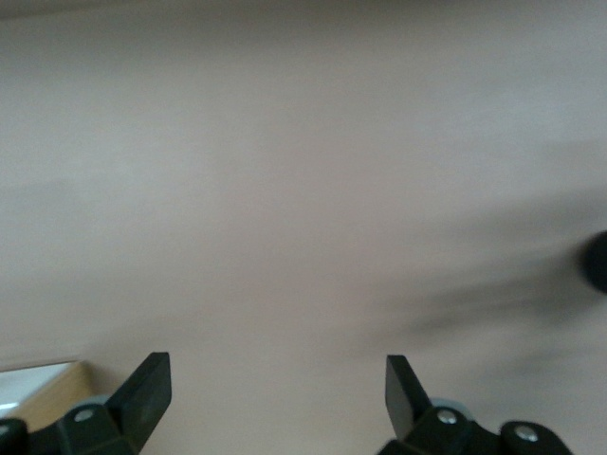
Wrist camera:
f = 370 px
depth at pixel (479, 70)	49.5 cm
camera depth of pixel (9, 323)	54.9 cm
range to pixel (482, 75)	49.6 cm
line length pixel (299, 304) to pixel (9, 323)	44.0 cm
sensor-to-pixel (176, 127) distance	50.7 cm
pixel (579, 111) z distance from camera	50.2 cm
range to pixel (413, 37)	48.9 cm
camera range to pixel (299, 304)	54.2 cm
